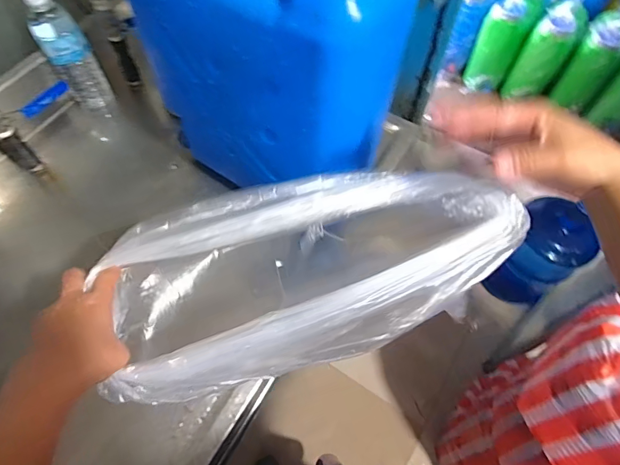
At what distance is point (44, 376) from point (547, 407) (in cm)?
78.0

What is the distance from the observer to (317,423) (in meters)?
1.55

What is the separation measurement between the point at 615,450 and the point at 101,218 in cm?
99.9

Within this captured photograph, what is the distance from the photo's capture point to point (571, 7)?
179.8cm

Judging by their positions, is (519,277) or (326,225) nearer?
(326,225)

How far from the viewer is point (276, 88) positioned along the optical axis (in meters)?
0.43

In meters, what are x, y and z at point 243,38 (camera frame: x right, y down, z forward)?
(-0.066, -0.193, 0.407)

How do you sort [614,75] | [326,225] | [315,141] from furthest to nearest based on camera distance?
1. [614,75]
2. [326,225]
3. [315,141]

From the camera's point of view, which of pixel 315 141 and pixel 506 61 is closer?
pixel 315 141

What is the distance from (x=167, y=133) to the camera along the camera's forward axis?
87.8 cm

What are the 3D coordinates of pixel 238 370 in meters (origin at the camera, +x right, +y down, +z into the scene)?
(-0.064, 0.124, 0.368)

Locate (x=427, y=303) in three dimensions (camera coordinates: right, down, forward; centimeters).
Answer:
(10.4, 6.2, 36.3)

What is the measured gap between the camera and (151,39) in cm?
51.1

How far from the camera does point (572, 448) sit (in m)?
0.70

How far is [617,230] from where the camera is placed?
0.34 meters

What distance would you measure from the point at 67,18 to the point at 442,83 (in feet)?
6.13

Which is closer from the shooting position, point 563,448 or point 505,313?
point 563,448

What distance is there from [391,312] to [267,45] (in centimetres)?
27.7

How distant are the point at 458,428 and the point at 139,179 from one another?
1.06 m

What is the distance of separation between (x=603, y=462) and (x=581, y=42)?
5.724 feet

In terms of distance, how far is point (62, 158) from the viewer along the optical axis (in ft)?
2.52

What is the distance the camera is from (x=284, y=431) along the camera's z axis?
1.59 metres

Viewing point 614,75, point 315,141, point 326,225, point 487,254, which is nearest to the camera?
point 487,254
